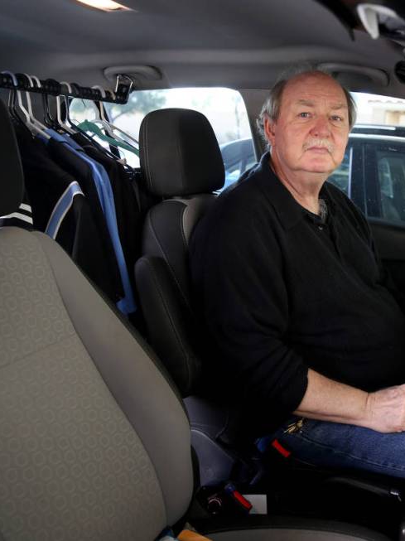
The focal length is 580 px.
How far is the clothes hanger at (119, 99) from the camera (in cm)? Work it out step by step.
Endpoints: (118, 78), (123, 149)
Physical size ≈ 29.5 cm
Size in pixels = √((123 − 118)² + (149 − 78)²) = 71 px
Distance from the camera = focal length × physical size / size in pixels = 580 × 29.5 / 71 = 241.0 cm
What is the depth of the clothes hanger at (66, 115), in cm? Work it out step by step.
Endpoints: (64, 81), (66, 131)
Physical size ≈ 18.3 cm
Size in pixels = √((66 − 64)² + (131 − 81)²) = 50 px
Distance from the camera = focal length × physical size / size in pixels = 580 × 18.3 / 50 = 212.3 cm
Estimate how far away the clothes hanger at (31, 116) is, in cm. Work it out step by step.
Endpoints: (32, 75), (46, 139)
Physical size ≈ 22.7 cm
Size in pixels = √((46 − 32)² + (139 − 75)²) = 66 px
Distance from the camera = focal length × physical size / size in pixels = 580 × 22.7 / 66 = 199.5 cm
